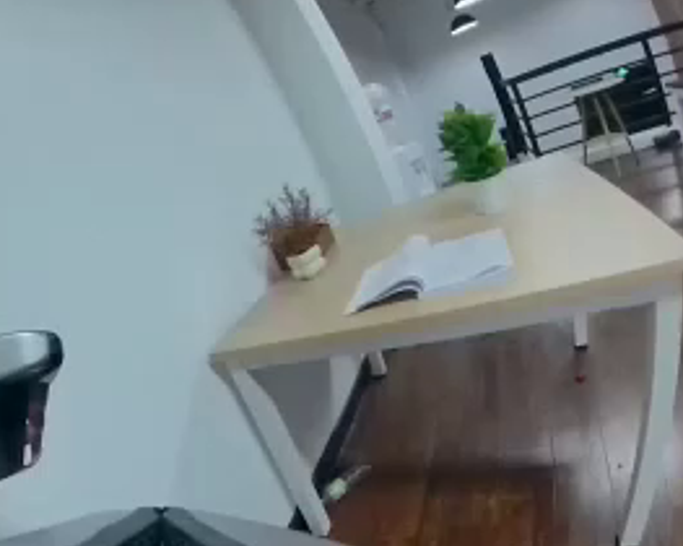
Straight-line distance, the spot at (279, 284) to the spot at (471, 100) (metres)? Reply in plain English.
A straight line from the spot at (279, 284) to the spot at (471, 100) would be 5.905 metres long.
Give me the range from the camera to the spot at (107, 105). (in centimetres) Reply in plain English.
In this image, the depth of the spot at (107, 105) is roughly 85.6 centimetres.
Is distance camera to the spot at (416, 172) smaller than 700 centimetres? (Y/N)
Y.
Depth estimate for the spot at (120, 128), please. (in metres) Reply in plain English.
The distance between the lens and the spot at (120, 128) is 0.880 metres.
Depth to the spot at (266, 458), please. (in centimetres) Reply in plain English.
The spot at (266, 458) appears at a camera distance of 109.0 centimetres.
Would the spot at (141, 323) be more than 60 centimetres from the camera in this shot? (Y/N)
Y.
